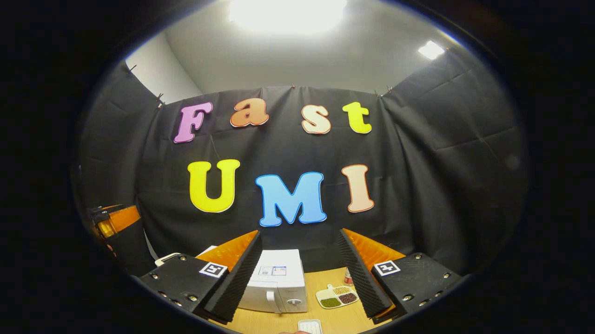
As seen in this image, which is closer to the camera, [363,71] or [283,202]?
[283,202]

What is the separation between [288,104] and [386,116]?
26.86 inches

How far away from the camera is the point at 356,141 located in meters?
0.838

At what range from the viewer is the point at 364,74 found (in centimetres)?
153.9

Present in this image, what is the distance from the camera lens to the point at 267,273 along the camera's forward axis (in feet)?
1.140

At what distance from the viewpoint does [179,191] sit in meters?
0.605

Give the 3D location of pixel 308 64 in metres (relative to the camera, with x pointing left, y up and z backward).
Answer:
(-0.131, 1.548, -1.448)

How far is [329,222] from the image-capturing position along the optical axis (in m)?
0.726

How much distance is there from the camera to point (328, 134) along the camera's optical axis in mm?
833

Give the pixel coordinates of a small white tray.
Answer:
(310, 326)

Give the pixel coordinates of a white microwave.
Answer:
[278,288]

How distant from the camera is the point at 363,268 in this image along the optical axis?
6.9cm

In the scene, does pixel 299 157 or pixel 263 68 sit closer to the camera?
pixel 299 157

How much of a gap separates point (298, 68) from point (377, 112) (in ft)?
4.436

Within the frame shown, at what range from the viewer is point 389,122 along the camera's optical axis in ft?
2.755

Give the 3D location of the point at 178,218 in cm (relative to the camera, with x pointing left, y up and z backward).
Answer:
(65.9, -30.1, -57.6)

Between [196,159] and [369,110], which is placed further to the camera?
[369,110]

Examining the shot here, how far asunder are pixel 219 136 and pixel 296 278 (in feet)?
2.633

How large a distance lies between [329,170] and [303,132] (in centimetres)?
28.3

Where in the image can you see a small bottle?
[347, 277]
